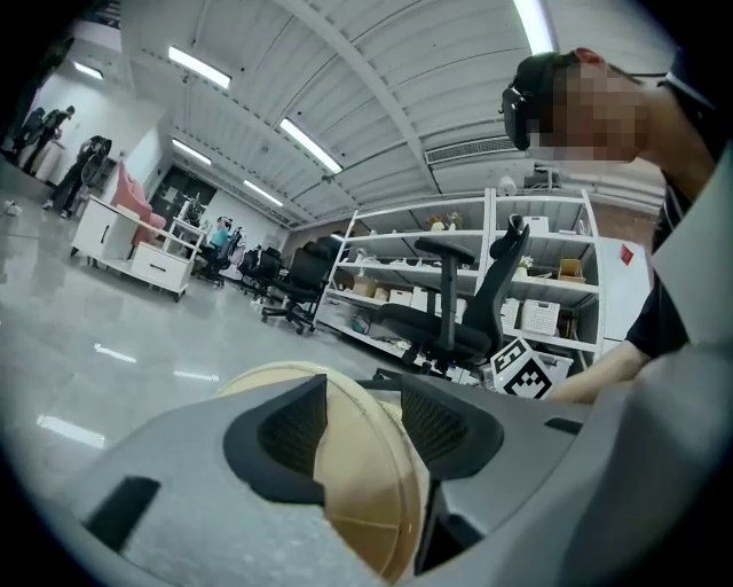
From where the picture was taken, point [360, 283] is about two hundred seventeen centimetres away.
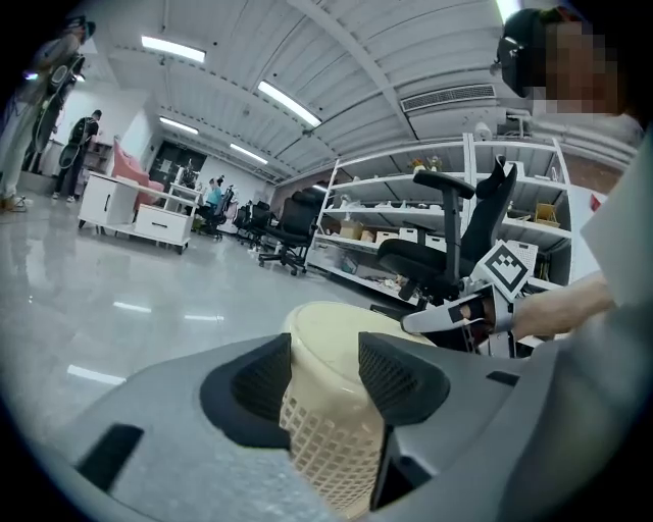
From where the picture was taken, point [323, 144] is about three hundred twenty-three centimetres away.
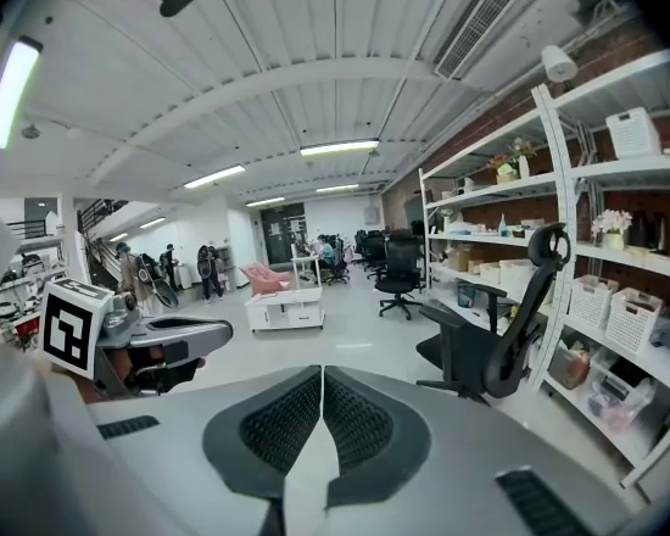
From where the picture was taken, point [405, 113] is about two hundred thirty centimetres away.
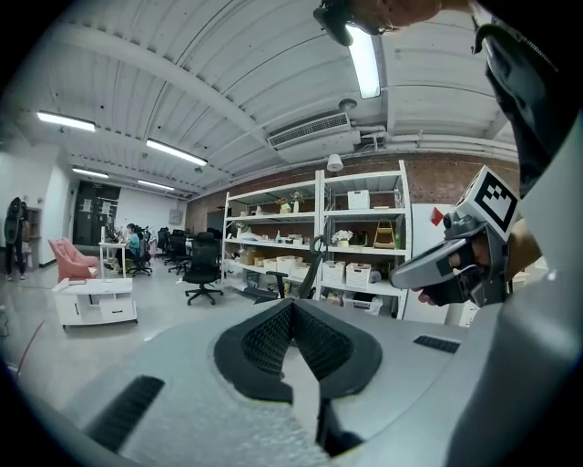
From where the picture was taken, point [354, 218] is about one hundred seventy-eight centimetres away.
